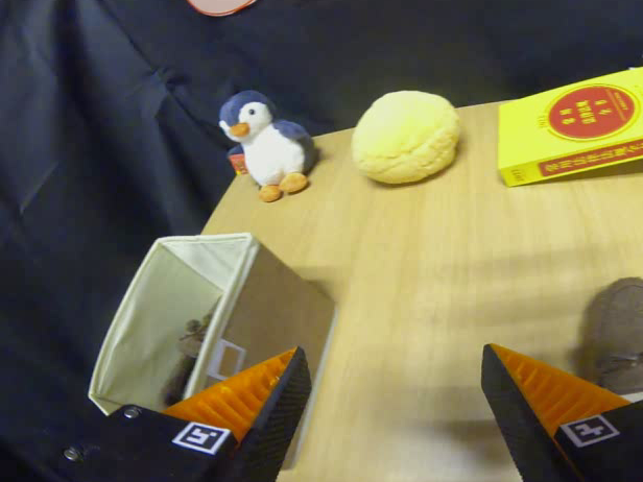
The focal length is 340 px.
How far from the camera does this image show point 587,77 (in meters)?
0.421

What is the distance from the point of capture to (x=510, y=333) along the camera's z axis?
0.964 feet

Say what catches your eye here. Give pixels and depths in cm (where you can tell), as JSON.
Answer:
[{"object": "yellow round cushion", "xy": [405, 136], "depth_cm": 42.9}, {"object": "storage box", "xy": [207, 316]}, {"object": "plush penguin", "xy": [264, 144], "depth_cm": 59.4}, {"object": "brown shoe", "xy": [633, 332], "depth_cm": 17.5}, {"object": "tabletop", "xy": [447, 264], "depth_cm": 38.4}]

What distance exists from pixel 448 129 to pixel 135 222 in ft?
2.984

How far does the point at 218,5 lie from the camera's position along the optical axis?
24.28 inches

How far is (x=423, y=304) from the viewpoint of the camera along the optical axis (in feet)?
1.215

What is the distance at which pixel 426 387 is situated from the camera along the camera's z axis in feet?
1.004

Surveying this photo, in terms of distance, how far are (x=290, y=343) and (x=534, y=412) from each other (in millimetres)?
279

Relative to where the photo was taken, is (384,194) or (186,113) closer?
(384,194)

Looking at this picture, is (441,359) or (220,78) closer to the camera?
(441,359)

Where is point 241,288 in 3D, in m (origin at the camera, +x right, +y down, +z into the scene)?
(-0.069, 0.046, 0.285)

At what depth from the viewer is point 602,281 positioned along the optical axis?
0.263m

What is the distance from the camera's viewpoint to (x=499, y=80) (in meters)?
0.526

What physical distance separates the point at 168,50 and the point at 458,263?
1015 mm

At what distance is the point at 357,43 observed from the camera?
0.590 metres

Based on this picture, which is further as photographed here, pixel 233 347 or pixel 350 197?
pixel 350 197

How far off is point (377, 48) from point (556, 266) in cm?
57.6

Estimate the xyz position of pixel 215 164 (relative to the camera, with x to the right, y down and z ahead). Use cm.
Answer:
(-36.2, -28.0, 108.2)
